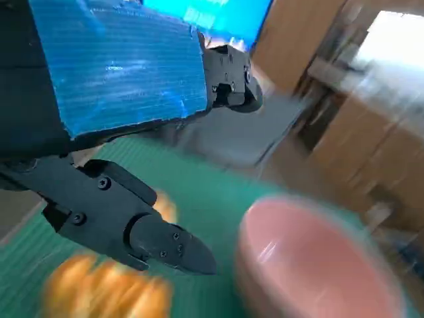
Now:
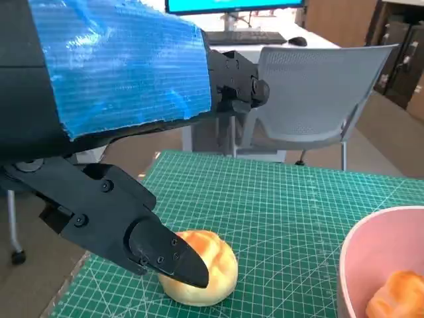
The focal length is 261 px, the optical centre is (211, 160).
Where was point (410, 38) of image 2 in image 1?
[322, 101]
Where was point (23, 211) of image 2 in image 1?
out of view
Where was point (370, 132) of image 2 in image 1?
[279, 167]
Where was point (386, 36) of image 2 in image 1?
[307, 93]
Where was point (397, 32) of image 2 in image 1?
[315, 94]
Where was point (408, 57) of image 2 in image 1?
[318, 116]
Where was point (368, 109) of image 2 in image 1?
[282, 148]
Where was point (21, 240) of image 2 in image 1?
out of view
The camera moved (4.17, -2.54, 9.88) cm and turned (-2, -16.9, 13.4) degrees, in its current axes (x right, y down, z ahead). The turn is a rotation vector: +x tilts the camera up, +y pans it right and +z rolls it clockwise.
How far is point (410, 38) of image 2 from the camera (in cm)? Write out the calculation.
In image 1: (322, 101)
Lens distortion: small
With the camera's turn undone = (322, 101) rotated by (2, 16.9, -13.4) degrees = (408, 40)
Parallax in x = 408 − 410 = -2 px, too small to triangulate
Depth ≈ 216.8 cm
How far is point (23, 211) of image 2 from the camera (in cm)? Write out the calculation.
In image 1: out of view, so can't triangulate
Depth ≈ 122.4 cm
